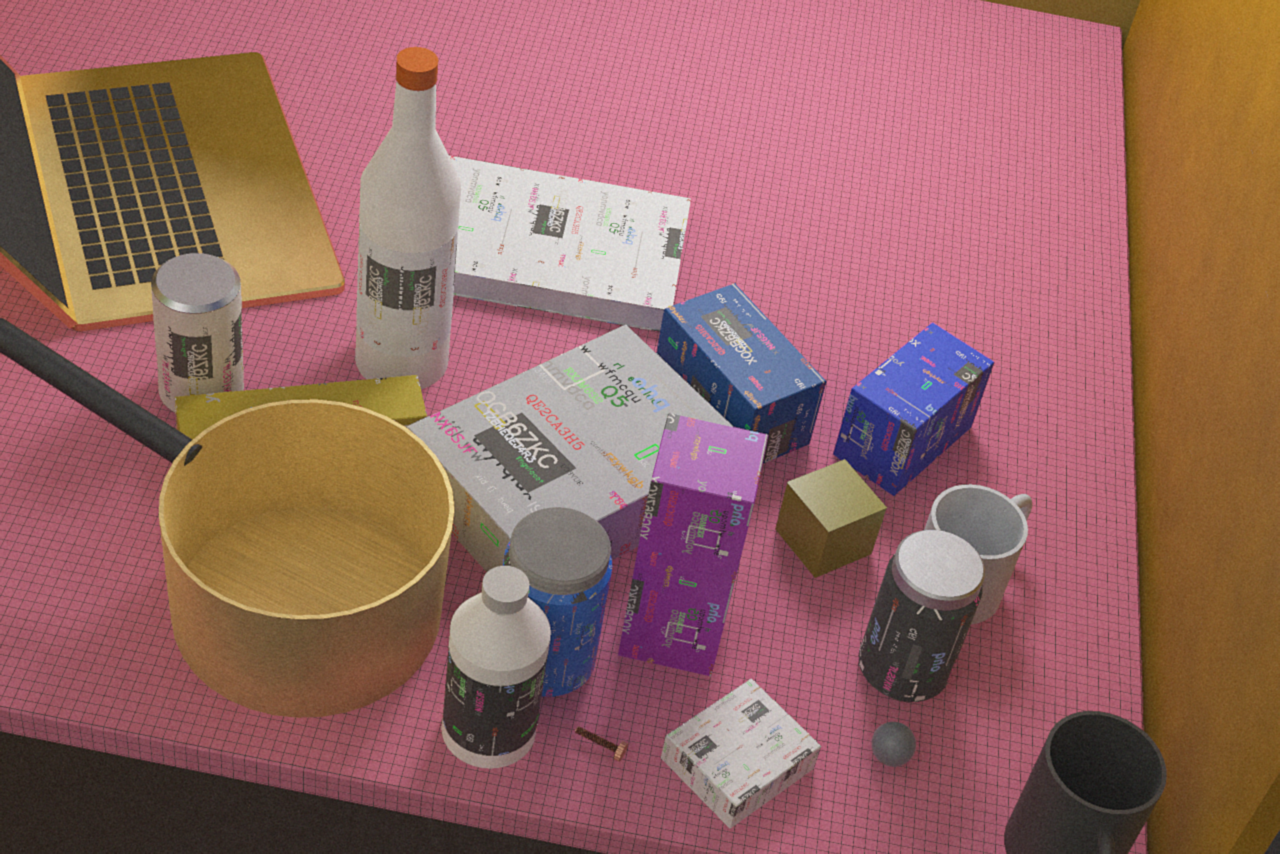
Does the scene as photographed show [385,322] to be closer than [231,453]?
No

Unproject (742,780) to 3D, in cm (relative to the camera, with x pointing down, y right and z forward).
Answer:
(24.1, 7.0, 135.5)

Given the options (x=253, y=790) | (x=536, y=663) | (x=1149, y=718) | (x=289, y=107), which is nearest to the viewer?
(x=536, y=663)

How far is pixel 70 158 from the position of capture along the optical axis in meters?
1.737

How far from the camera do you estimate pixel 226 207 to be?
1719 mm

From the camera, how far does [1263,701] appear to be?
1232 mm

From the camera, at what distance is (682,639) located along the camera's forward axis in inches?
56.07

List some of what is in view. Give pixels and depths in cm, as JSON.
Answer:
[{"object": "jar", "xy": [921, 615], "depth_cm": 137.9}]

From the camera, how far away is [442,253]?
4.979 feet

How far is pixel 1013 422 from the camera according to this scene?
1.672 m

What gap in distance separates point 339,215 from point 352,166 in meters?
0.069

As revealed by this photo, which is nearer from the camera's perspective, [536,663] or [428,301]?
[536,663]

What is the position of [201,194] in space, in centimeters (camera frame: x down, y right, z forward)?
(-20.2, -38.1, 172.5)

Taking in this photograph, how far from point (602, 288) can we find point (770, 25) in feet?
1.586

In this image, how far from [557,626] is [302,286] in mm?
459

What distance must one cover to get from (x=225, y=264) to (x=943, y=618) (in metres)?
0.599

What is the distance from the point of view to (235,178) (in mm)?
1747

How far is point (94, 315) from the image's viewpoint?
1.609 m
